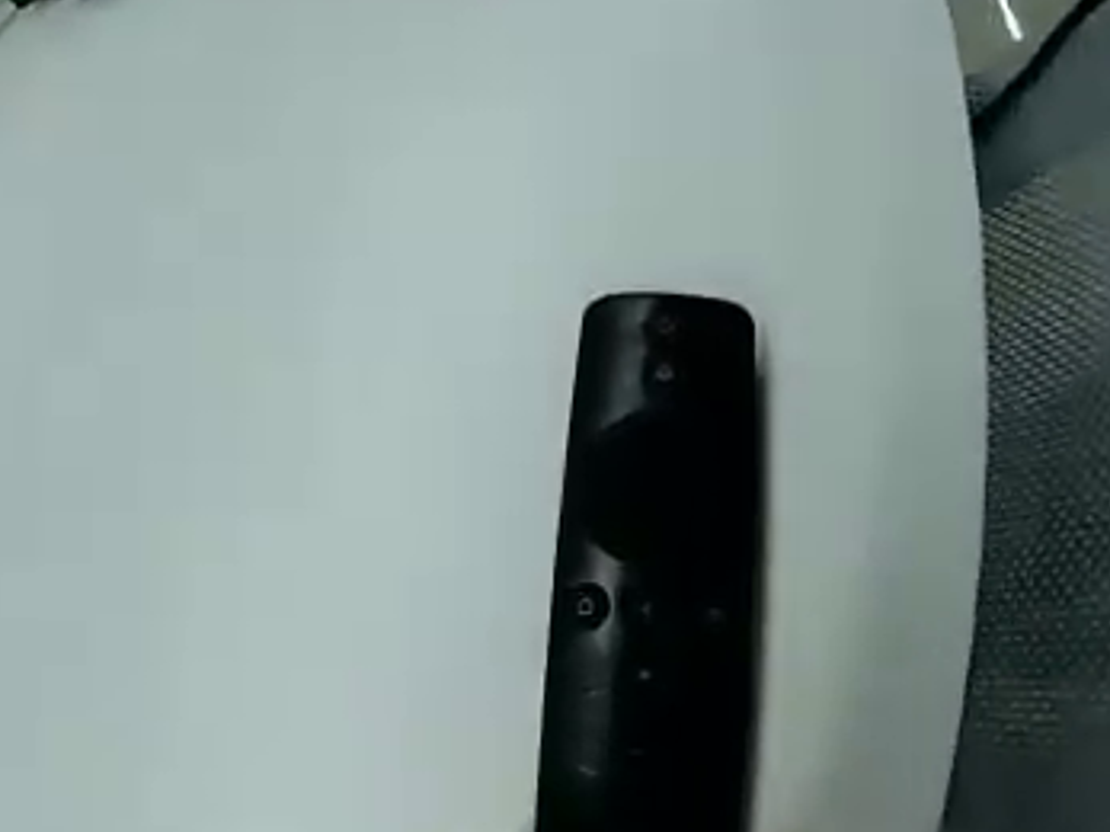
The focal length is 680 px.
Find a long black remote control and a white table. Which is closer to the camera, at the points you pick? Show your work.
Long black remote control: at (647, 625), depth ≈ 11.2 cm
White table: at (222, 401), depth ≈ 14.7 cm
Compare the depths: 11.2 < 14.7
Closer: long black remote control
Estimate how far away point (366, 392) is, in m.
0.148
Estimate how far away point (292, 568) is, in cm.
13.7
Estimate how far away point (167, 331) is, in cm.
15.3
